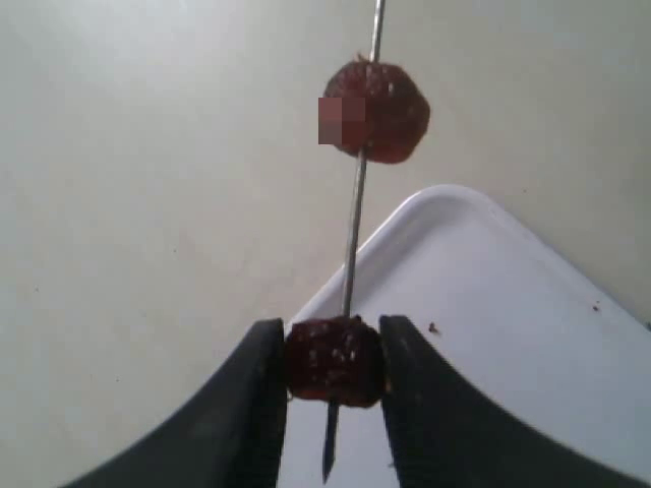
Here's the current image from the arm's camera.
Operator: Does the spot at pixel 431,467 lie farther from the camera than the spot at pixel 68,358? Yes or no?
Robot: no
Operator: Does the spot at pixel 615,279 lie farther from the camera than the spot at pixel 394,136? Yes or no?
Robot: yes
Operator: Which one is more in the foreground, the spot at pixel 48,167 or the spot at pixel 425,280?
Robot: the spot at pixel 425,280
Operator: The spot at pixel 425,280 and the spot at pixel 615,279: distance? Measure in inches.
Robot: 3.3 in
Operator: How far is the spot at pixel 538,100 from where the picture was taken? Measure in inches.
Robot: 9.8 in
